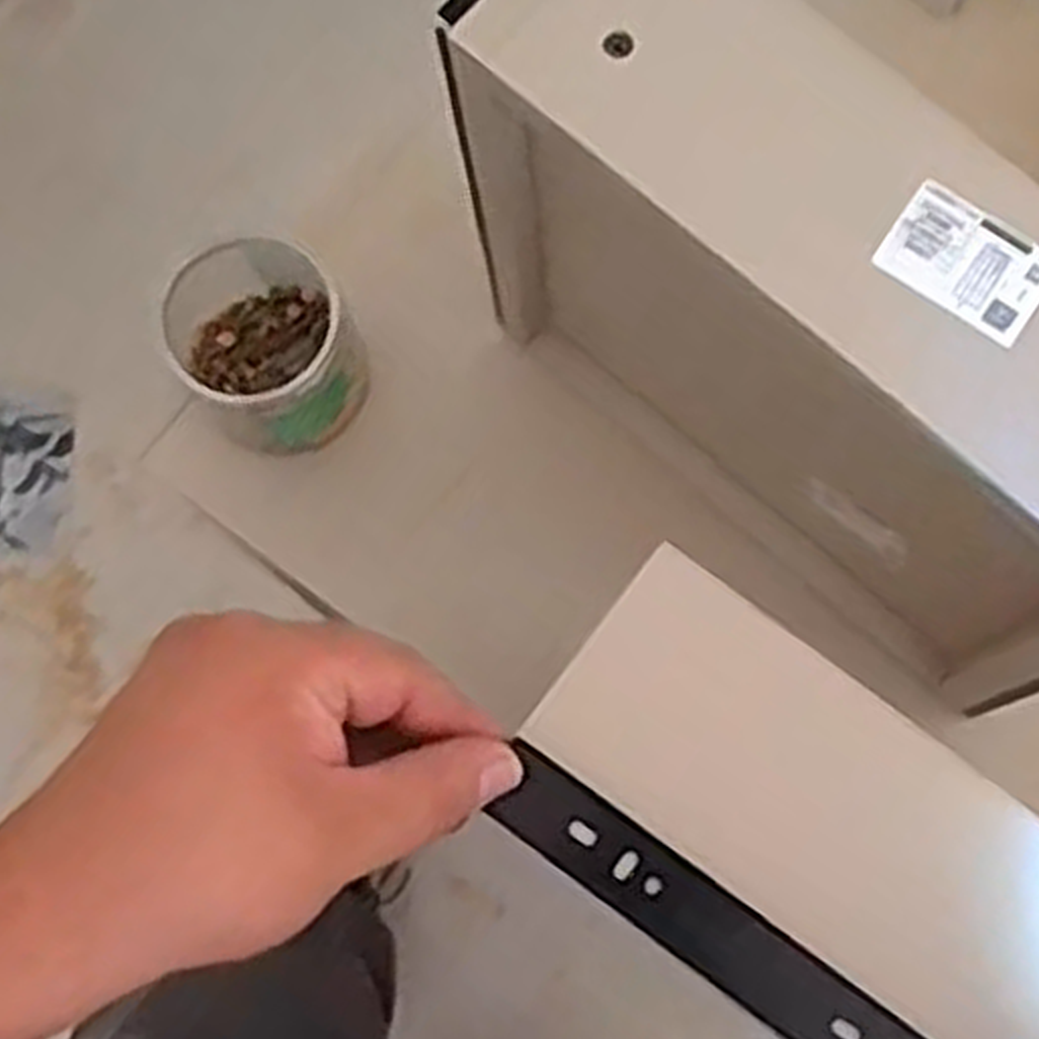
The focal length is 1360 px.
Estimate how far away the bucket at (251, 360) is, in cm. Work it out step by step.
Opposite edges: (264, 238), (264, 455)
Physical size ≈ 12.0 cm
Size in pixels = 455 - 238 = 217 px
Depth = focal length × physical size / size in pixels = 1360 × 12.0 / 217 = 75.2 cm
